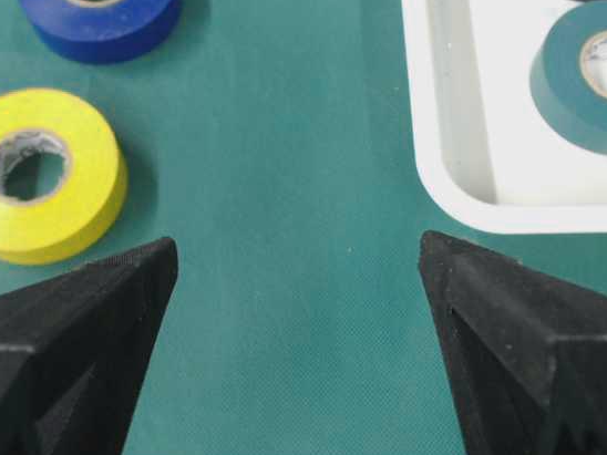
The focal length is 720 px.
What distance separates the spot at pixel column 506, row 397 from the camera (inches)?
Roughly 4.8 inches.
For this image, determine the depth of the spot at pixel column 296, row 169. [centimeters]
Its depth is about 32.0 centimeters.
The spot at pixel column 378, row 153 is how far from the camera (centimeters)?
About 32.3 centimeters.
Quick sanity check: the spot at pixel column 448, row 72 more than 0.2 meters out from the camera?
Yes.
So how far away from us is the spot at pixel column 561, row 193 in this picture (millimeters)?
Roughly 316 millimeters from the viewpoint.
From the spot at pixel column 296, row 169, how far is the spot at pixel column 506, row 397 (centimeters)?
20.9 centimeters or so.
